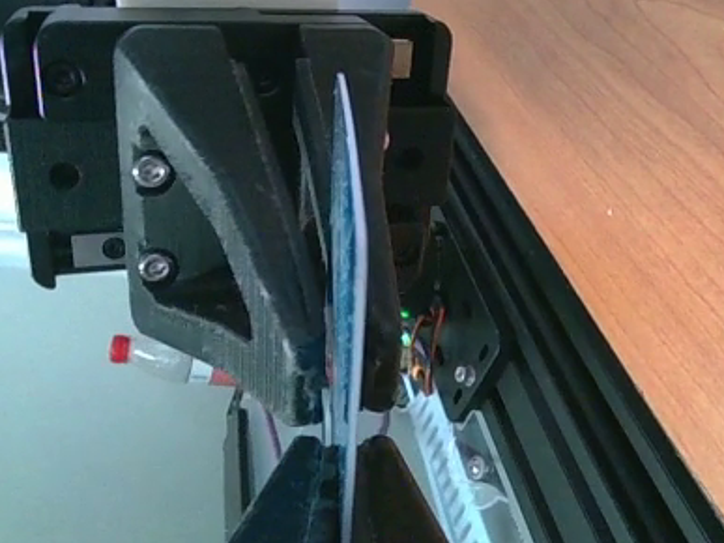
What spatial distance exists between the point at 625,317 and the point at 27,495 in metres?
0.978

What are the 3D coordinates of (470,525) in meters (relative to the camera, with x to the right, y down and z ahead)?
(0.059, 0.137, 0.410)

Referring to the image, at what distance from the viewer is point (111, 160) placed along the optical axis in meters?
0.160

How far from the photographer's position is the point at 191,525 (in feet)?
3.727

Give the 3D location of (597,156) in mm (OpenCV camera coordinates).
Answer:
(113, -56, 353)

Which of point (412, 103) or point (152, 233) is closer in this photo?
point (152, 233)

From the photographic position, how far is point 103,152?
0.158 metres

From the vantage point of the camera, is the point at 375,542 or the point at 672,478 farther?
the point at 672,478

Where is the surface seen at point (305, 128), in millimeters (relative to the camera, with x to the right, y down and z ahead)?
(-10, -26, 131)

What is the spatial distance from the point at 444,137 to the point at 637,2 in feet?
0.687

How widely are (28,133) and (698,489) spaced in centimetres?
25.3

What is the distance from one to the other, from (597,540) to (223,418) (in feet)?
2.459

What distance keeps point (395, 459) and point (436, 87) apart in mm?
120

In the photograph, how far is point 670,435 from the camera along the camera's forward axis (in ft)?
0.947

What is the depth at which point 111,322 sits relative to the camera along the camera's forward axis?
878 millimetres

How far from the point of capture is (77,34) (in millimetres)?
137

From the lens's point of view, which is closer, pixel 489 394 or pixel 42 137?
pixel 42 137

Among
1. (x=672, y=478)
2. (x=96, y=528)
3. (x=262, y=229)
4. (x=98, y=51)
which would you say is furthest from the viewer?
(x=96, y=528)

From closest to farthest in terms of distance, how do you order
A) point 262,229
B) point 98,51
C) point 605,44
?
point 262,229 → point 98,51 → point 605,44

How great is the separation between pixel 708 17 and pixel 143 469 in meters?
0.953

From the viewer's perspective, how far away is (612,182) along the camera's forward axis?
0.340 meters

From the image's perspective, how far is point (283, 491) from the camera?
0.242ft

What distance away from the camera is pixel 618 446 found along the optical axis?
0.318m
